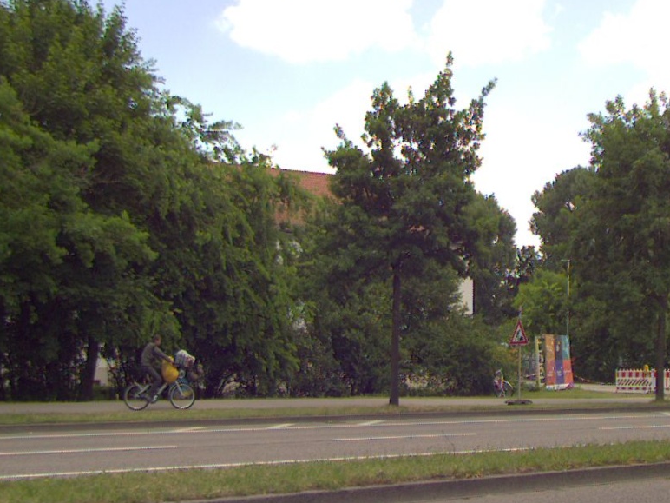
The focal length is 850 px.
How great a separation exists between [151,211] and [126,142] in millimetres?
4559

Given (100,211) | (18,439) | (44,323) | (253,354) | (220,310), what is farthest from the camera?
(253,354)

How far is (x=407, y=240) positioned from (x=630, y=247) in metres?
11.5

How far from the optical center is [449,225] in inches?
932

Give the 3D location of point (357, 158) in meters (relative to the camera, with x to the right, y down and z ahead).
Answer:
(0.60, -2.27, 22.28)

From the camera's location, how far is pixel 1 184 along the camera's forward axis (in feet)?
62.6

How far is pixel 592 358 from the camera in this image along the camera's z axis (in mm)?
58151

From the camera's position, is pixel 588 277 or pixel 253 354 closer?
pixel 588 277

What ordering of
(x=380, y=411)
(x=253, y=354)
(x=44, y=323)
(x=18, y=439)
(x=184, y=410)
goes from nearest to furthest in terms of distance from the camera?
(x=18, y=439), (x=184, y=410), (x=380, y=411), (x=44, y=323), (x=253, y=354)

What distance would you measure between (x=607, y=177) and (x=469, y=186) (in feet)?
20.4

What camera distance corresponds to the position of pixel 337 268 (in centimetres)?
2150

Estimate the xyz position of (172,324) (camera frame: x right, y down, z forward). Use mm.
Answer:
(-4507, 1982, 24010)

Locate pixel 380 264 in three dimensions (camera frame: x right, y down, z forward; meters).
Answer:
(1.19, 0.33, 21.94)

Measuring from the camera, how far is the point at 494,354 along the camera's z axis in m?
32.9

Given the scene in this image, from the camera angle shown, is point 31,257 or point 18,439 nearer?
point 18,439

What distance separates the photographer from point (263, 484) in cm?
723

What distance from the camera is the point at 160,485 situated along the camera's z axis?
22.8ft

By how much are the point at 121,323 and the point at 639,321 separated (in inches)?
614

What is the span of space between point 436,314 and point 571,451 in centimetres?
3031

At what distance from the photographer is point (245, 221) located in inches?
1039

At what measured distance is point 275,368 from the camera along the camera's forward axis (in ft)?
96.6

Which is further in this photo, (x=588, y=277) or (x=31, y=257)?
(x=588, y=277)

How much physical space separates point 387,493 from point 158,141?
23.0 metres
